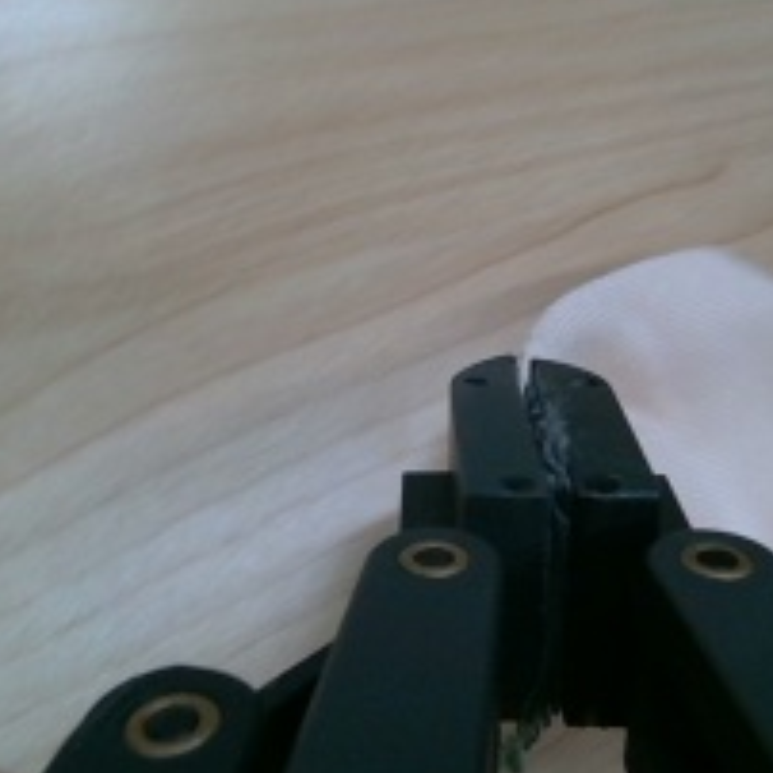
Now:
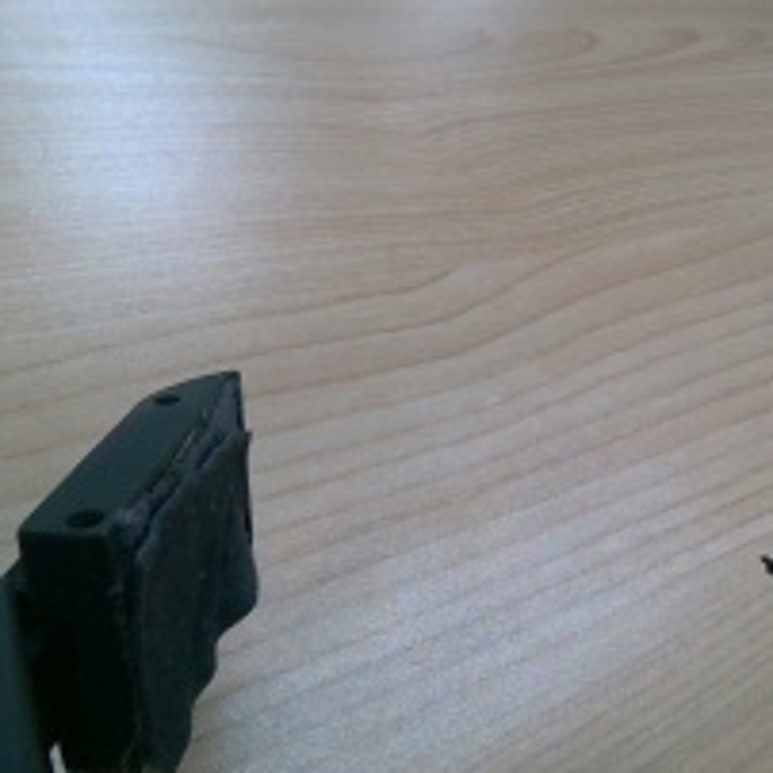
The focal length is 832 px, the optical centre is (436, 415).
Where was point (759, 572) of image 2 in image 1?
out of view
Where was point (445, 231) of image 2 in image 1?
out of view
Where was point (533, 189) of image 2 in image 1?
[142, 184]
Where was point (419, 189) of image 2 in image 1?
out of view
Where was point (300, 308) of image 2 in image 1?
out of view
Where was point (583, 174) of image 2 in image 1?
[244, 149]
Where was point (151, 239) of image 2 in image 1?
out of view
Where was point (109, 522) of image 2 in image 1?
on the gripper
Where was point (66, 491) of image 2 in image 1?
on the gripper
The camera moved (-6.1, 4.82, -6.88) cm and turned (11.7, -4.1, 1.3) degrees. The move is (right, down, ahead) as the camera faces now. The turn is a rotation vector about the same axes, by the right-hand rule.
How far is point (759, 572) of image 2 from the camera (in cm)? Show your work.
Same point in image 1: out of view, so can't triangulate
Depth ≈ 14.6 cm
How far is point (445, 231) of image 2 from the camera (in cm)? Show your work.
Same point in image 1: out of view, so can't triangulate
Depth ≈ 18.5 cm
